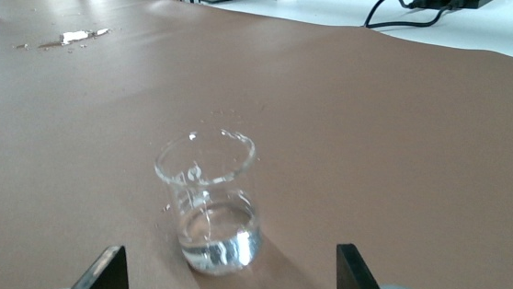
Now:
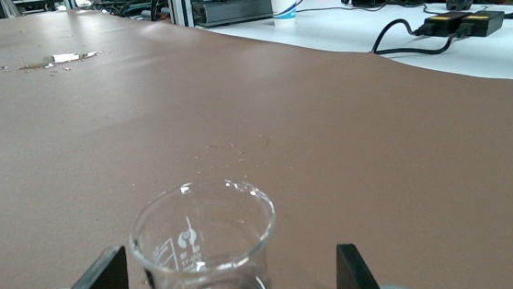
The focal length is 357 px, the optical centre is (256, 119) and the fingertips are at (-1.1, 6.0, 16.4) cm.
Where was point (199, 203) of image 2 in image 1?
[202, 151]
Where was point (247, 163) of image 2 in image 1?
[245, 125]
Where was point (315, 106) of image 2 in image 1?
[308, 76]
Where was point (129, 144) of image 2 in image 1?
[144, 111]
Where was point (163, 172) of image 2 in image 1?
[174, 133]
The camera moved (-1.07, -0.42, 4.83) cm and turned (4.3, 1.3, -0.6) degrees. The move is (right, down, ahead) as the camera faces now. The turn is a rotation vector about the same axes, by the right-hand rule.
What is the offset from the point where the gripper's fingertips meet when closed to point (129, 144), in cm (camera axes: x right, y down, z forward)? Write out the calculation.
Same point in image 1: (144, 111)
Lens distortion: small
Corrected for the turn = (144, 111) rotated by (-4.3, -1.3, 0.6) degrees = (135, 137)
Parallax in y = 137 - 144 = -7 px, too small to triangulate
Estimated depth ≈ 31.4 cm
Right of the camera = (x - centre x) * depth / focal length = (129 - 256) * 31.4 / 357 = -11.2 cm
Down from the camera = (y - centre y) * depth / focal length = (144 - 119) * 31.4 / 357 = 2.2 cm
Offset = (right, down, depth) - fingertips = (-11.2, 2.2, 31.4) - (-1.1, 6.0, 16.4) = (-10.1, -3.8, 15.0) cm
Is that point where the fingertips would close? no
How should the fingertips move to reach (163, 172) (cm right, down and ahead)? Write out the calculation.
Same point in image 1: (174, 133)
Lens distortion: small
Corrected for the turn = (174, 133) rotated by (-4.3, -1.3, 0.6) degrees = (165, 159)
Parallax in y = 159 - 172 = -13 px
Pixels from centre = 159 - 119 = 40 px
Depth = (focal length * move down - pixels from centre * move ahead) / parallax = (357 * (-0.42) - 40 * 4.83) / (-13) = (-149.94 - 193.2) / (-13) = -343.14 / (-13) = 26.4 cm
Right of the camera = (x - centre x) * depth / focal length = (163 - 256) * 26.4 / 357 = -6.9 cm
Down from the camera = (y - centre y) * depth / focal length = (172 - 119) * 26.4 / 357 = 3.9 cm
Offset = (right, down, depth) - fingertips = (-6.9, 3.9, 26.4) - (-1.1, 6.0, 16.4) = (-5.8, -2.1, 10.0) cm
Is that point where the fingertips would close? no
